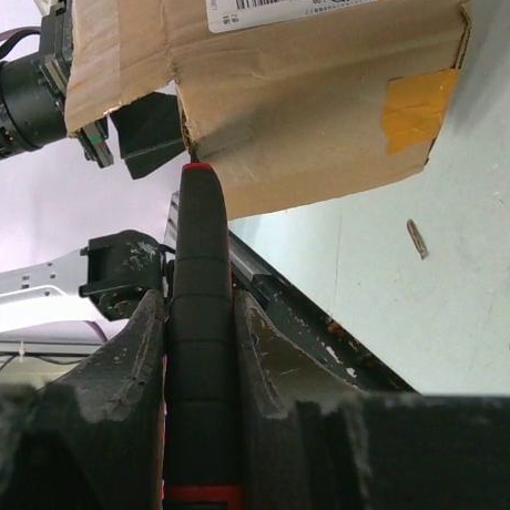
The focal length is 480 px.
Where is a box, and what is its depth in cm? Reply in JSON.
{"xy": [316, 91], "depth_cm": 19.1}
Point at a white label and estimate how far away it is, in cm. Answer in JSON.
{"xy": [251, 2], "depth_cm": 18.6}
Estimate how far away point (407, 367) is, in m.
0.274
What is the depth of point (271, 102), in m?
0.192
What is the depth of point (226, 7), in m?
0.186
